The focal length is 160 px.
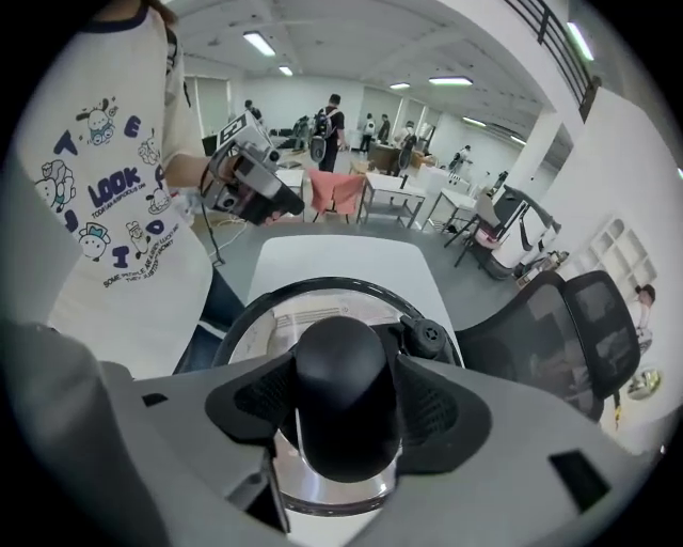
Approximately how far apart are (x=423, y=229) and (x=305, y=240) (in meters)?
2.331

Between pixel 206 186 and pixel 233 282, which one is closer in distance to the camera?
pixel 206 186

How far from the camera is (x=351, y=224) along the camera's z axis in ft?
7.196

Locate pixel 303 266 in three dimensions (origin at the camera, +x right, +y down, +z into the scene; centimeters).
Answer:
(-14.3, -2.5, 52.9)

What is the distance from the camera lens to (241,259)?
159.9 cm

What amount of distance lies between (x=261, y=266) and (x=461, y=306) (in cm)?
194.2

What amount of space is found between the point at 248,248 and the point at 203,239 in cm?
72.4

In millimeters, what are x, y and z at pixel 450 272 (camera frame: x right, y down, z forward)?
(1330, -12, 1840)

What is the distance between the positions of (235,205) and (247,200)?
0.076 feet

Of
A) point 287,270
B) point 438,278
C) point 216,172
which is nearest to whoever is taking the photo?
point 216,172

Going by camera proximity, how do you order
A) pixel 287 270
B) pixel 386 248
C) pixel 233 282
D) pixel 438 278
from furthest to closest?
pixel 438 278 → pixel 233 282 → pixel 386 248 → pixel 287 270

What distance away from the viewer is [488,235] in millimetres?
1504

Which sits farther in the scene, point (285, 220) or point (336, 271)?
point (285, 220)

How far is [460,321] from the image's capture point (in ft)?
4.798

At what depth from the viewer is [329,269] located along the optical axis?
536 mm

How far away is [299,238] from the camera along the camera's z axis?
0.603 meters

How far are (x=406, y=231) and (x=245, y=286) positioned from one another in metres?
2.203

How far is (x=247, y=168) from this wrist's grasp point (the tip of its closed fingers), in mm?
246

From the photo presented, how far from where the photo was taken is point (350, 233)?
6.750 ft

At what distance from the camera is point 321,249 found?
584 mm

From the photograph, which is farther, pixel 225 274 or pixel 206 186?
pixel 225 274

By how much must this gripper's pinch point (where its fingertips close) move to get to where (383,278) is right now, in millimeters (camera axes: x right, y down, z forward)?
(135, -38, 433)

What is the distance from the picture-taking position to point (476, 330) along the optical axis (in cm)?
54.3

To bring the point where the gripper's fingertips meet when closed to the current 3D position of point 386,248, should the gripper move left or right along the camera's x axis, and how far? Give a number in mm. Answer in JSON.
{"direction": "right", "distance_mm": 170}

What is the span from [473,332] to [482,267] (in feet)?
6.894

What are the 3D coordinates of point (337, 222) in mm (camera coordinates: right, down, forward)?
(-117, -711, 2173)
